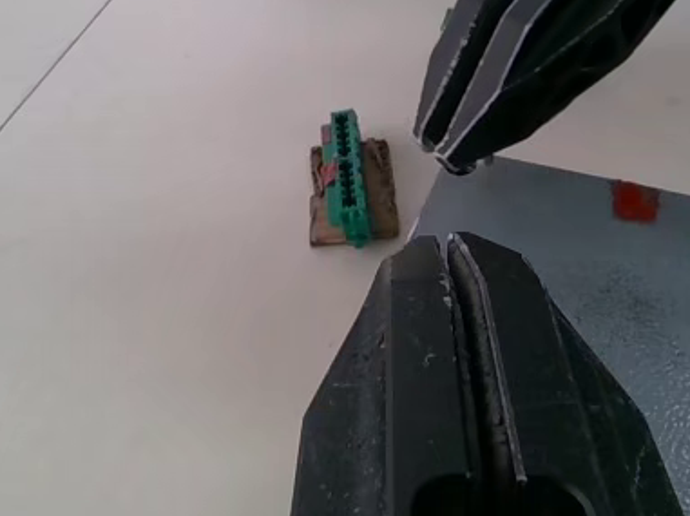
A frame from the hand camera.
the depth at the spot at (643,373) in centimeters? Tell me briefly.
=> That's 12.9 centimetres.
Which of the spot at (330,189) and the thin square grey plastic lid at (647,314) is at the greater distance from the camera? Tell me briefly.
=> The spot at (330,189), it's more distant.
Compute the depth of the spot at (468,116) in camera coordinates. Use centimeters. Tell me briefly.
=> The camera is 13.6 centimetres from the spot at (468,116).
Between the spot at (656,299) and the thin square grey plastic lid at (647,314), what's the distance in centimeters? Tell me briefly.
=> That's roughly 0.4 centimetres.
What depth would a depth sensor at the camera report for the spot at (618,267) in centimeters? Tell me briefly.
=> 13.9 centimetres from the camera.
30 centimetres: is the spot at (656,299) farther than that from the camera? Return a boolean.
=> False
Depth reading at the spot at (2,66) in centimeters? Tell me briefly.
=> That's 28.6 centimetres.
Give an estimate of the distance between the spot at (475,60) and the spot at (618,267). Use centimeters. Tell me briefly.
=> The distance is about 5.0 centimetres.
